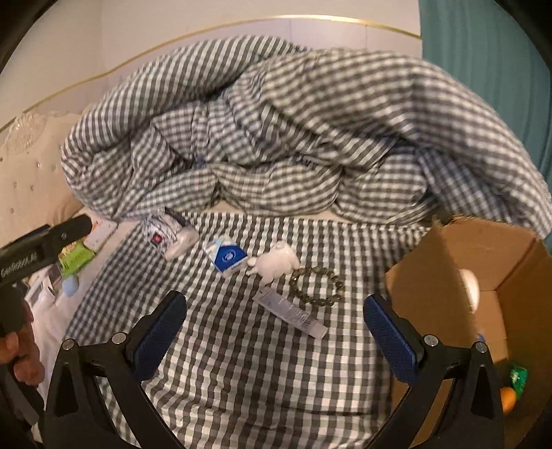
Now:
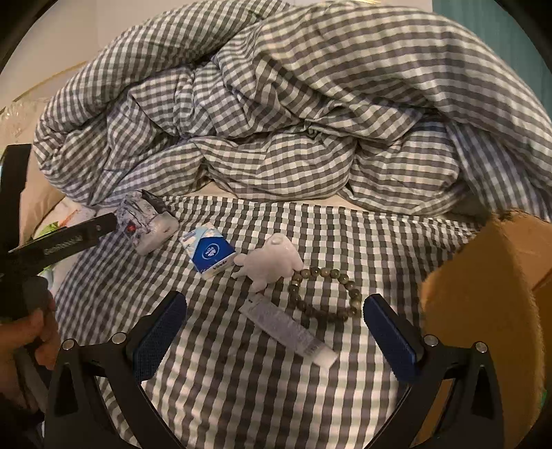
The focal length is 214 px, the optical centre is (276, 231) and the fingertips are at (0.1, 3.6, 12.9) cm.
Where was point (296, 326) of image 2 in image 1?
[295, 309]
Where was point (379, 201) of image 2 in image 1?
[361, 214]
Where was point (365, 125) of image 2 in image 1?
[347, 155]
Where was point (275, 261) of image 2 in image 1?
[279, 262]
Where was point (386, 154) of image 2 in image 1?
[366, 176]
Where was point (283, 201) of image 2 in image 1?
[284, 217]
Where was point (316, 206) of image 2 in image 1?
[310, 220]
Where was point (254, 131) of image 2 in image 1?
[260, 161]
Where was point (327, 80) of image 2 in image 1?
[316, 120]
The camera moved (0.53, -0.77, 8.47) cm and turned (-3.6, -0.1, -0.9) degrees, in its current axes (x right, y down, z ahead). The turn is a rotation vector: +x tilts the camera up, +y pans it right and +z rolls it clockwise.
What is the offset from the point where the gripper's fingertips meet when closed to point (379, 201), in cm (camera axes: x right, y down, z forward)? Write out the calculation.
In image 1: (361, 214)
Lens distortion: too large to triangulate
Depth ≈ 30.8 cm
Right of the camera ≈ 16.3 cm
Down from the camera ≈ -4.8 cm
Offset = (right, down, depth) - fingertips = (16.3, -4.8, 30.8) - (0.1, 3.6, 12.9) = (16.2, -8.4, 17.9) cm
Is that point where the fingertips would close? no
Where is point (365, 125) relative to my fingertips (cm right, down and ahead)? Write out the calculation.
In image 1: (347, 155)
Lens distortion: too large to triangulate
Depth ≈ 23.2 cm
Right of the camera ≈ 11.5 cm
Down from the camera ≈ -13.7 cm
Offset = (right, down, depth) - fingertips = (11.5, -13.7, 23.2) - (0.1, 3.6, 12.9) = (11.4, -17.3, 10.3) cm
Is that point where the fingertips would close? no
